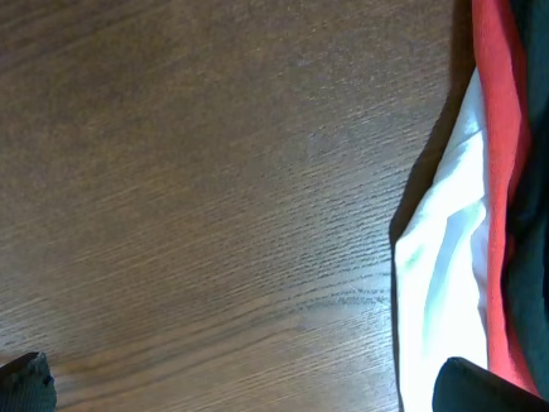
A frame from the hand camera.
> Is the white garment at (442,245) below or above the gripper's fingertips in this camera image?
The white garment at (442,245) appears above the gripper's fingertips in the camera image.
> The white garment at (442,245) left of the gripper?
No
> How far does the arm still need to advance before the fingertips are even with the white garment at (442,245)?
Around 11.8 centimeters to go.
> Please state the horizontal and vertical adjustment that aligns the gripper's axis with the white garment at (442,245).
Move 10.2 centimeters right and 2.6 centimeters down.
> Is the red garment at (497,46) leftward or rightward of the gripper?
Right.
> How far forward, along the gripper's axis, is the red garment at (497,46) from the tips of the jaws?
11.8 centimeters along the approach axis.
